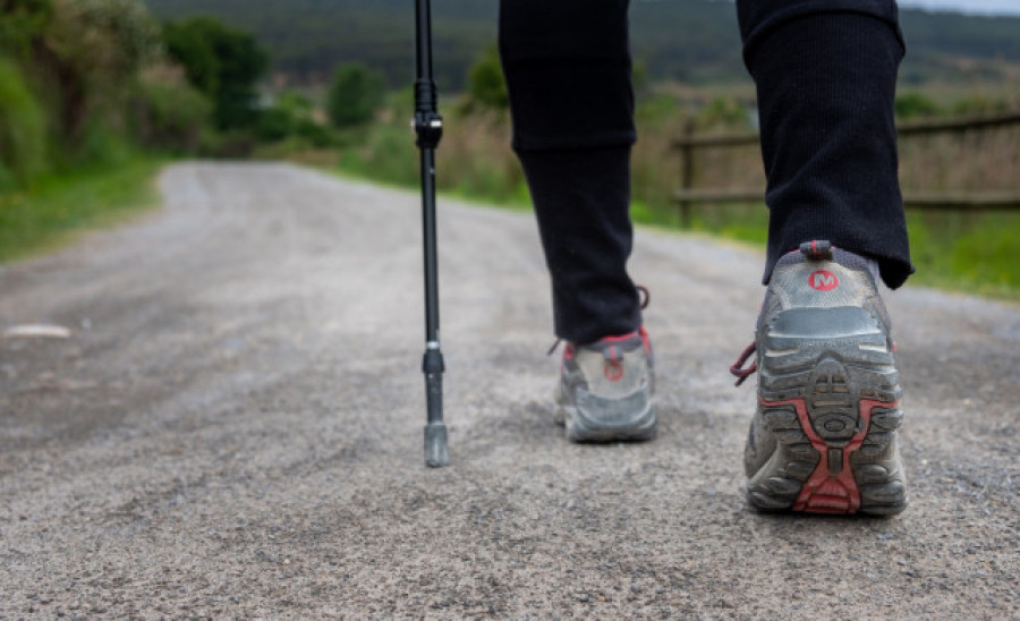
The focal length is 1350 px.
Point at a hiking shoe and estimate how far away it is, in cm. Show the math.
Position in the image: (824, 391)
Opposite edges: (819, 241), (829, 511)
Size in the image = sqrt((829 - 819)**2 + (511 - 241)**2) = 270 px
True size ~ 19.6 cm
Distance from the camera = focal length * true size / size in the image = 1350 * 19.6 / 270 = 98.0 cm
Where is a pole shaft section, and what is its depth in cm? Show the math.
Position in the image: (430, 246)
Opposite edges: (427, 149), (432, 341)
Size in the image = sqrt((432 - 427)**2 + (341 - 149)**2) = 192 px
True size ~ 17.8 cm
Distance from the camera = focal length * true size / size in the image = 1350 * 17.8 / 192 = 125.2 cm
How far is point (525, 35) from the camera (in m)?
1.213
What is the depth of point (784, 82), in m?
1.004
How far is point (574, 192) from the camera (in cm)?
123.2
